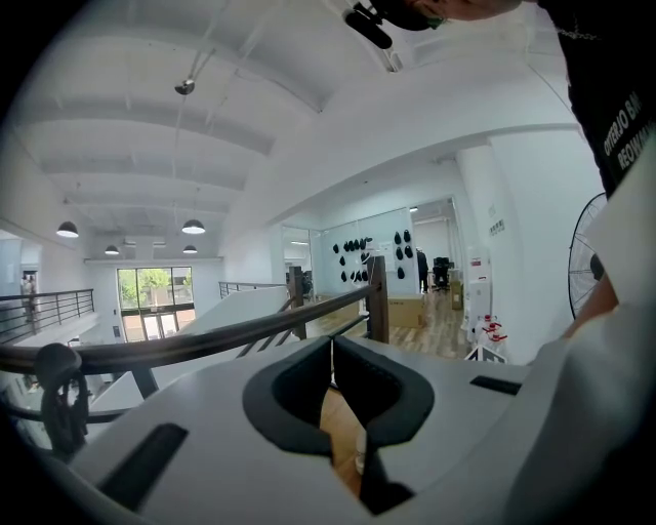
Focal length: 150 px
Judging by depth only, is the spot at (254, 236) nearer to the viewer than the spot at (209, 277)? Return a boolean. true
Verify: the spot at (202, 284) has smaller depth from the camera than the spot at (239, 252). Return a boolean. false
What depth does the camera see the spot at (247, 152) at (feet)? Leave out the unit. 8
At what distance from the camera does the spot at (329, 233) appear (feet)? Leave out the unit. 14
